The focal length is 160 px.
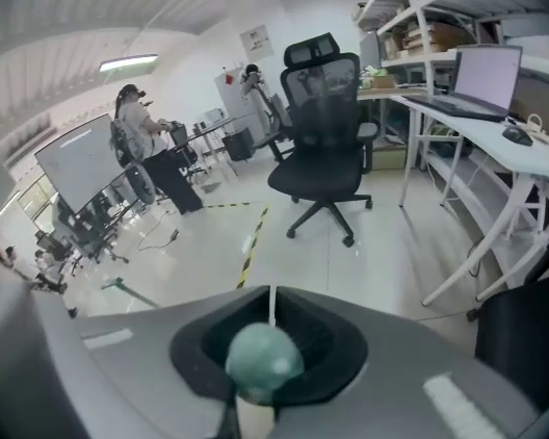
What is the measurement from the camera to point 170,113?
124.24 inches

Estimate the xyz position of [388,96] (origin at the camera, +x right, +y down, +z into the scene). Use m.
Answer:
(0.899, -0.956, 0.863)

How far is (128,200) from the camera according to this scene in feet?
7.401

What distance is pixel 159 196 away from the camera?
2712mm

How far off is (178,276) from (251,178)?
57.11 inches

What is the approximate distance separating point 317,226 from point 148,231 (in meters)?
2.291

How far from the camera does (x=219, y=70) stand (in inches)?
92.78

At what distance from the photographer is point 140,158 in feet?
3.833

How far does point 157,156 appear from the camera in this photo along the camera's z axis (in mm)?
1299

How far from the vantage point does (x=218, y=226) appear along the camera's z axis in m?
1.488

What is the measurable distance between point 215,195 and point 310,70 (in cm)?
174.7

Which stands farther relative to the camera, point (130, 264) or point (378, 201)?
point (130, 264)

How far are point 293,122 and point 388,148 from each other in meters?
0.943

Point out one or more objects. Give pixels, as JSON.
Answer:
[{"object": "laptop", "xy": [485, 79]}]

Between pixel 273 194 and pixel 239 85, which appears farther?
pixel 239 85

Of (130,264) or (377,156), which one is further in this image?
(130,264)

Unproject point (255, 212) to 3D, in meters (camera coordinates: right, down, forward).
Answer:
(-0.182, -0.063, 1.470)

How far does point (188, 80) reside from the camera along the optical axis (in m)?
2.556
